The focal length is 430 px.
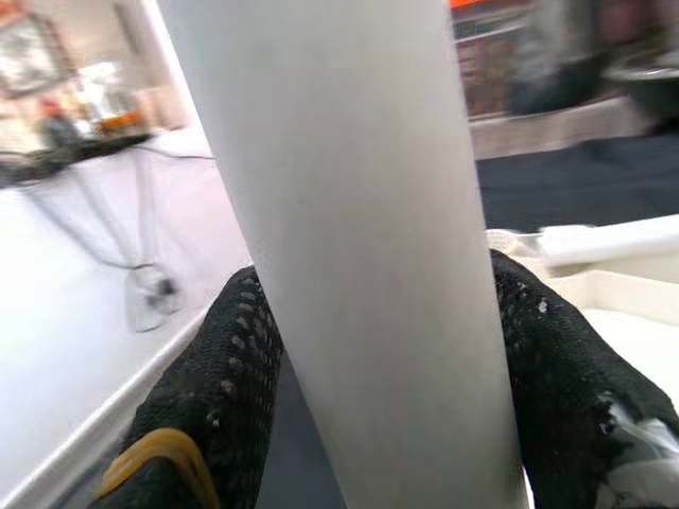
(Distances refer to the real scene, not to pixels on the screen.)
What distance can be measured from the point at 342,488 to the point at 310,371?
0.087 feet

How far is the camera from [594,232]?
300mm

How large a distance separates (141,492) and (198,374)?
15 millimetres

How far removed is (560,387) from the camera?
2.39 inches

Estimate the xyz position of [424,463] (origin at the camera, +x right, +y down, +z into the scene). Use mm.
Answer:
(12, 31, 64)

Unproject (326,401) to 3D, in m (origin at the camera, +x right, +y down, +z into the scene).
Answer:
(-0.002, 0.023, 0.066)

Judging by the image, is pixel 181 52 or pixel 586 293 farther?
pixel 586 293

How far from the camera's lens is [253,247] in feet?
0.204

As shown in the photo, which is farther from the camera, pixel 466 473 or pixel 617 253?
pixel 617 253

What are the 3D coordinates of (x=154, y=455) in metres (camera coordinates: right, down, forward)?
(-0.023, 0.025, 0.054)

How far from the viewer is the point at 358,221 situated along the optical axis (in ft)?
0.178

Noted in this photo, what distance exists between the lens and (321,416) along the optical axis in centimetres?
6.8

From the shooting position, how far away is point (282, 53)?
0.051 m

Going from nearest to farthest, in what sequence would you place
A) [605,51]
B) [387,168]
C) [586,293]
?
[387,168] < [586,293] < [605,51]

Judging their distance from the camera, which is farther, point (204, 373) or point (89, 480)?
point (89, 480)

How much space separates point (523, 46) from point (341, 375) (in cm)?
107.2

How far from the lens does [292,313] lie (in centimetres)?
6.1

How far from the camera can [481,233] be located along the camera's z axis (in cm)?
6.1

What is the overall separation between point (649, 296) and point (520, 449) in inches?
9.83

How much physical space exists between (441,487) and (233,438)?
0.032 meters

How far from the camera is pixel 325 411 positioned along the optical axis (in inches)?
2.63

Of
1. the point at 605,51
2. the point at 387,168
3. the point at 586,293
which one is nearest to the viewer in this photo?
the point at 387,168
